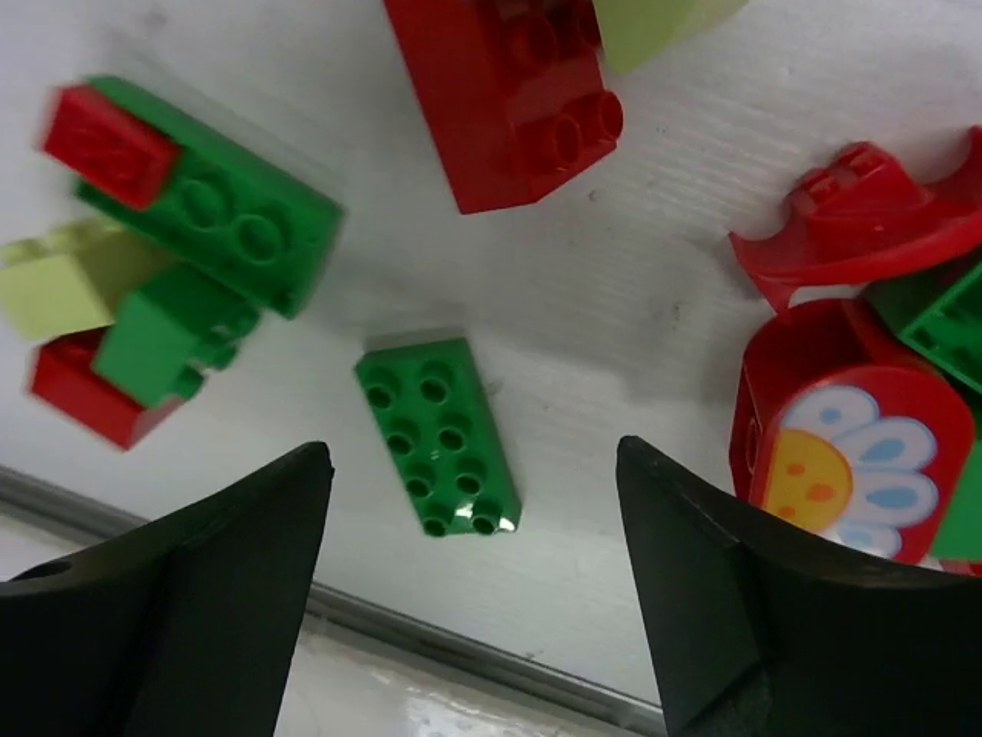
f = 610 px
To give the pale yellow-green brick at [66, 277] more sideways clearance from the green lego at [424, 392], which way should the pale yellow-green brick at [66, 277] be slid in the image, right or left?
A. right B. left
-> B
Scanning the image right to left, which of the pale yellow-green brick at [66, 277] or the green lego at [424, 392] would the arm reach last?
A. the pale yellow-green brick B. the green lego
-> A
If the picture were mirrored top-to-bottom, would the green lego at [424, 392] then sit nearer the top edge than the pale yellow-green brick at [66, 277]?
A. yes B. no
-> A
